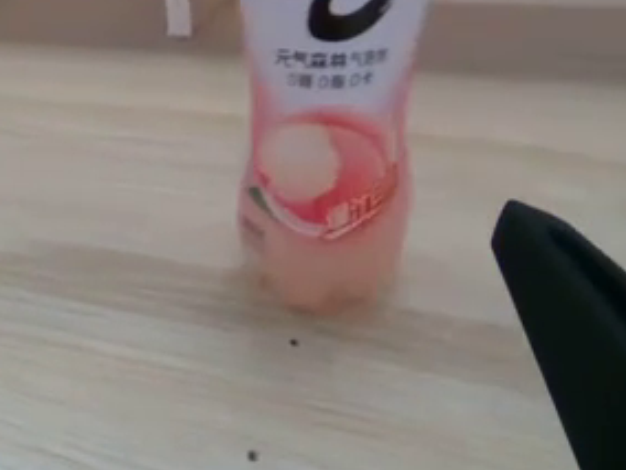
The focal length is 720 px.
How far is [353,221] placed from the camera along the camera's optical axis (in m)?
0.268

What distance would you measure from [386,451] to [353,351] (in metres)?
0.046

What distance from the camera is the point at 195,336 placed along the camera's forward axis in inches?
11.02

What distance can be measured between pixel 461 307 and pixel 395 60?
0.356 ft

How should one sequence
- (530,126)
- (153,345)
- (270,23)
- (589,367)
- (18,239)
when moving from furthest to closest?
(530,126) > (18,239) > (153,345) > (270,23) > (589,367)

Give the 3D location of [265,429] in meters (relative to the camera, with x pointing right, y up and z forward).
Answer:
(-0.016, -0.066, 0.245)

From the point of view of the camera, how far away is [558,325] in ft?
0.377

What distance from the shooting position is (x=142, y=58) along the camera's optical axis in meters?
0.510

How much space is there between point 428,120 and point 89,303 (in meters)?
0.227

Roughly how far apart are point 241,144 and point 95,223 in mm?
103

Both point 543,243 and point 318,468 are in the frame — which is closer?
point 543,243

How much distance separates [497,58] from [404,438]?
1.042ft

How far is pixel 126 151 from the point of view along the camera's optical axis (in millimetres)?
398

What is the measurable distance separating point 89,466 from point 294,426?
0.230ft

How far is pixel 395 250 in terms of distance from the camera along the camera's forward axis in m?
0.293

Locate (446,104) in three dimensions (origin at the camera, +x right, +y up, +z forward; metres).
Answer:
(0.074, 0.075, 0.444)

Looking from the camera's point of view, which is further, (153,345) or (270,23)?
(153,345)

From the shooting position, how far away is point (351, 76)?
0.235 meters

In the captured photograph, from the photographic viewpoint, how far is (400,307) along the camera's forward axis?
11.77 inches

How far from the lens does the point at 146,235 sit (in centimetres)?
33.4

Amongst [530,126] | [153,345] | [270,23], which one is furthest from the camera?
[530,126]

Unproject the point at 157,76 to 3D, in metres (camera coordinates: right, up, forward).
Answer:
(-0.105, 0.108, 0.484)

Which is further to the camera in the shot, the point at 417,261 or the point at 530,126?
the point at 530,126
